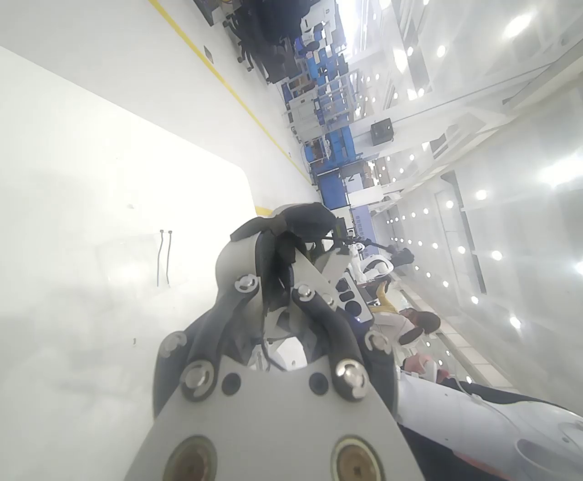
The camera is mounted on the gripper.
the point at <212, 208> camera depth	0.54 meters
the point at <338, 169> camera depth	5.95 meters
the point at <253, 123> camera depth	2.94 meters
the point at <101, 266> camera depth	0.28 meters
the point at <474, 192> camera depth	4.83 meters
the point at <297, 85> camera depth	5.02 meters
